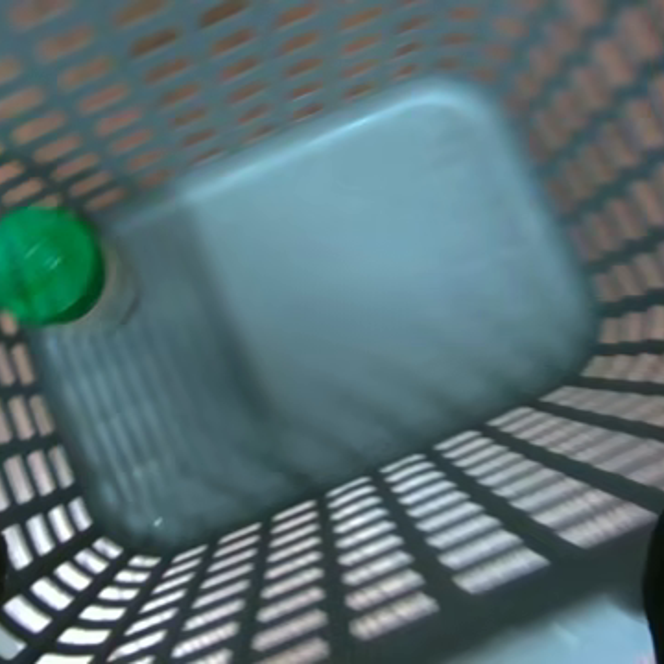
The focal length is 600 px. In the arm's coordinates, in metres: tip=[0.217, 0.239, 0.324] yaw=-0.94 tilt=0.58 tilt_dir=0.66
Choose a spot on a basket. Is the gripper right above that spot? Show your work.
Basket: pixel (652, 130)
Where the gripper would land: (301, 443)
Offset right in the picture ≈ 0.169 m
Offset up in the picture ≈ 0.158 m
Picture right, in the arm's axes = (cos(yaw), sin(yaw)) = (cos(-0.94), sin(-0.94)) = (0.590, -0.808)
Picture up, in the arm's axes = (-sin(yaw), cos(yaw)) = (0.808, 0.590)
Move = offset right * picture right + offset up * picture up = 0.169 * (0.590, -0.808) + 0.158 * (0.808, 0.590) = (0.227, -0.043) m
Target = tip + move = (0.217, 0.239) + (0.227, -0.043) = (0.444, 0.196) m
Length of the move = sqrt(0.227^2 + (-0.043)^2) = 0.231 m
Lined up (within 0.02 m)? 0.231 >= 0.02, so no
